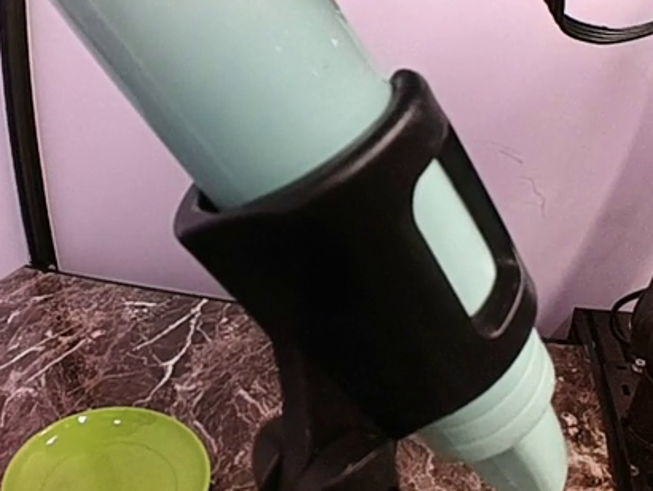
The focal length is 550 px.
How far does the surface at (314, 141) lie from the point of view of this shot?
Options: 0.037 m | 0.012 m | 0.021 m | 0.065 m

0.065 m

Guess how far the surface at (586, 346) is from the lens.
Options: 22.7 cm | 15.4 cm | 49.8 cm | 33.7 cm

49.8 cm

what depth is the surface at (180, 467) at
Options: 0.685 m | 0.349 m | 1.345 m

0.349 m

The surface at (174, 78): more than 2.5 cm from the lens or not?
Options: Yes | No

Yes

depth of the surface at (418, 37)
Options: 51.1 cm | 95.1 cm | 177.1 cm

51.1 cm

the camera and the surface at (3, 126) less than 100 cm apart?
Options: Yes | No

Yes

